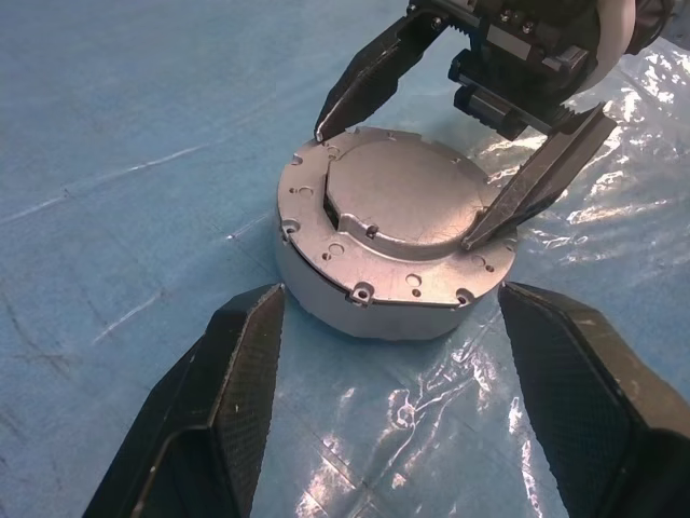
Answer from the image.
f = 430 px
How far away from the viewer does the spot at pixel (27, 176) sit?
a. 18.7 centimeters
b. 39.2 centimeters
a
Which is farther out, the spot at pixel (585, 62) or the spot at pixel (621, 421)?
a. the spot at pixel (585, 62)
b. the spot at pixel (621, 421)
a
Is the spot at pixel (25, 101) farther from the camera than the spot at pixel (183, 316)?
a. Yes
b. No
a
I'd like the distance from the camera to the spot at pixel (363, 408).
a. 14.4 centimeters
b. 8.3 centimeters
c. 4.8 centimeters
a
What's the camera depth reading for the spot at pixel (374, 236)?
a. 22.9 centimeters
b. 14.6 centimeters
b
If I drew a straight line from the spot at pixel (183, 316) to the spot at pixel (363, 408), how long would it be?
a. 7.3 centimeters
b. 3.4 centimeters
a
